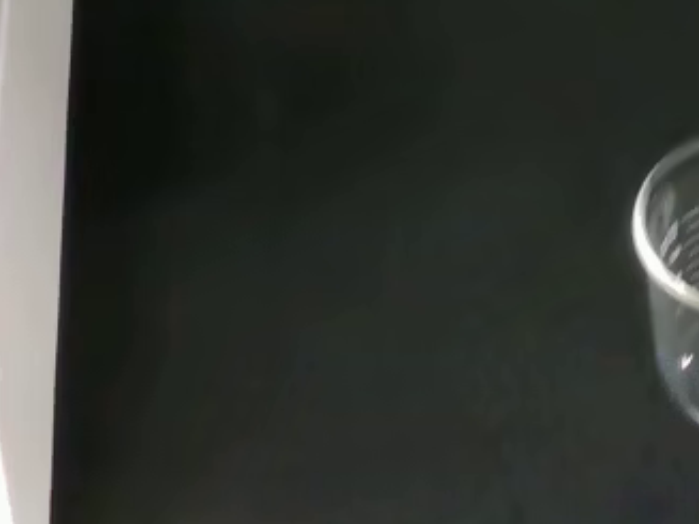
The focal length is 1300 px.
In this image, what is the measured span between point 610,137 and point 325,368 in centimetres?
11.6

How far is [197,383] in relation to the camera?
1.309 feet

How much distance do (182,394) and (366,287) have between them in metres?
0.063

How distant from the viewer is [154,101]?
467mm

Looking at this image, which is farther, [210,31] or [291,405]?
[210,31]

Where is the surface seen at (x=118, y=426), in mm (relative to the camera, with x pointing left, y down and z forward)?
(67, 48, 398)

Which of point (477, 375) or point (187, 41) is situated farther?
point (187, 41)

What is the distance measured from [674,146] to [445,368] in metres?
0.102

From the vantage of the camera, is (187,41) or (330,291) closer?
(330,291)

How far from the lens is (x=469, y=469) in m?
0.362

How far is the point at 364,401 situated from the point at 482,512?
0.049 metres

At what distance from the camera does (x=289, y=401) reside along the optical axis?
38.8 centimetres

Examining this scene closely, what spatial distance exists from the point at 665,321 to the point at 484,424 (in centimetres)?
7.5

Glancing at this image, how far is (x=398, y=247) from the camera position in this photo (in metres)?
0.407

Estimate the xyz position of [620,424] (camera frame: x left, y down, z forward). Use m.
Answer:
(-0.075, 0.045, 0.358)

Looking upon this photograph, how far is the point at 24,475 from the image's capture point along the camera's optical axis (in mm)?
371

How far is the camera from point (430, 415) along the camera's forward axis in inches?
14.71

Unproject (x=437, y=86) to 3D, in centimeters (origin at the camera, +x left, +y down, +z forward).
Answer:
(-3.0, -6.0, 44.0)

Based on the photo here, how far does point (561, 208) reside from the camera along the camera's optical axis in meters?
0.400

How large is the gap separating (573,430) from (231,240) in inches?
5.13

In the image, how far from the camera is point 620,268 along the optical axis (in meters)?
0.384
